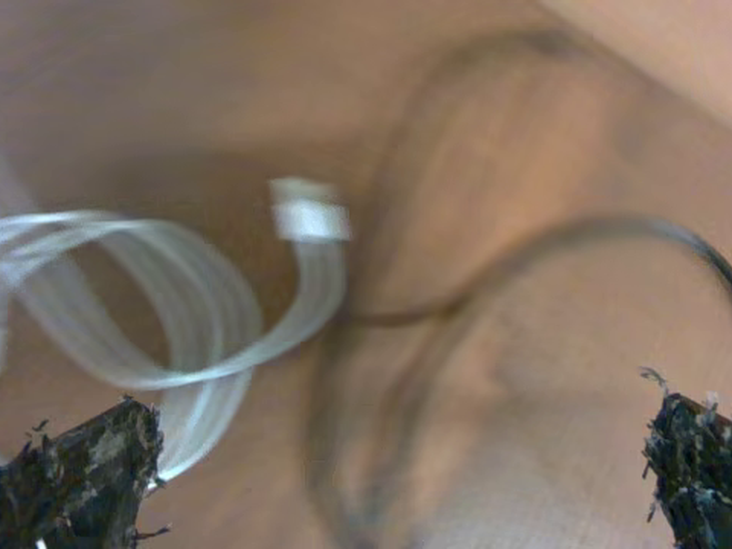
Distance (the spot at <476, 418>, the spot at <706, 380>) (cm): 10.6
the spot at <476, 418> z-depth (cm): 19.7
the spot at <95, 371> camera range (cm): 19.1
